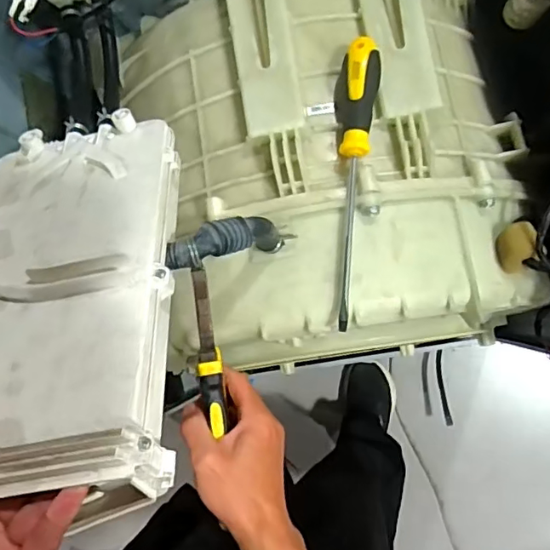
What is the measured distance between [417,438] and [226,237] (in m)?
0.91

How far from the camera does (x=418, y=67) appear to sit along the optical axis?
456 mm

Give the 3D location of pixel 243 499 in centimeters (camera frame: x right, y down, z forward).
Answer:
(-2.1, 15.3, 36.1)

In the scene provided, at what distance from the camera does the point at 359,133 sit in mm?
437

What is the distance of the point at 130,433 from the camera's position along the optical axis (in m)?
0.27

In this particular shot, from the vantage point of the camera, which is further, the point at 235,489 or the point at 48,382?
the point at 235,489

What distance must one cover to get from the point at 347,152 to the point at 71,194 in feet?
0.74

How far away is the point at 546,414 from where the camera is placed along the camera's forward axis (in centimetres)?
113.4

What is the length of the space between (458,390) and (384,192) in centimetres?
81.1

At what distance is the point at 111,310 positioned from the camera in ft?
1.05

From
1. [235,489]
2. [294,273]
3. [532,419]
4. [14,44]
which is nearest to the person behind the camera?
[235,489]

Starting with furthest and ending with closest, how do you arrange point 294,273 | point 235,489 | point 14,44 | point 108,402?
point 14,44
point 294,273
point 235,489
point 108,402

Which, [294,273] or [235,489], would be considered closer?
[235,489]

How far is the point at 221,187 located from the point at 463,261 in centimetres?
22.2

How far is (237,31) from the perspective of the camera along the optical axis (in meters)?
0.47

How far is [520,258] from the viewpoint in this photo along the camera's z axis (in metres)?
0.46

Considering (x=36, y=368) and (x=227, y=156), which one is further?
(x=227, y=156)

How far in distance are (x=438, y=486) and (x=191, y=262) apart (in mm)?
961

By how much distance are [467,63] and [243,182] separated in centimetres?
26.4

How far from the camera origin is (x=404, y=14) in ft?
1.53

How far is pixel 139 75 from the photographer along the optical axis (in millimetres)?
554

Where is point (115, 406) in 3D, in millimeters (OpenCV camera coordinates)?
(-86, 71, 284)

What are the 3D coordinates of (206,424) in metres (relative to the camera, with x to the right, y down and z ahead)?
(-0.049, 0.107, 0.377)
